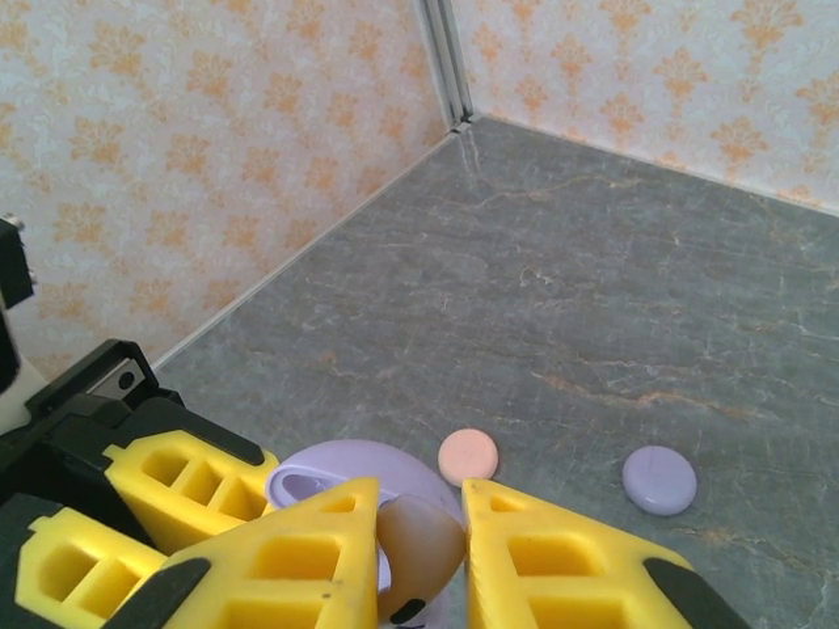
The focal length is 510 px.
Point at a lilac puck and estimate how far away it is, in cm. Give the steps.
Location: (658, 478)
Opposite edges: (623, 480), (696, 480)
Span in pixels = 696 - 623 = 73 px
Real span: about 4.9 cm
Depth = focal length * real span / span in pixels = 510 * 4.9 / 73 = 34.2 cm
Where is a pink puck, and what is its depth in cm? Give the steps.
Location: (468, 454)
Opposite edges: (438, 463), (497, 448)
Span in pixels = sqrt((497 - 438)^2 + (463 - 448)^2) = 61 px
Real span: about 4.9 cm
Depth = focal length * real span / span in pixels = 510 * 4.9 / 61 = 41.0 cm
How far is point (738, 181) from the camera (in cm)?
57.5
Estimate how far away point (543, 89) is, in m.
0.704
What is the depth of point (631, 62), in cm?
58.0
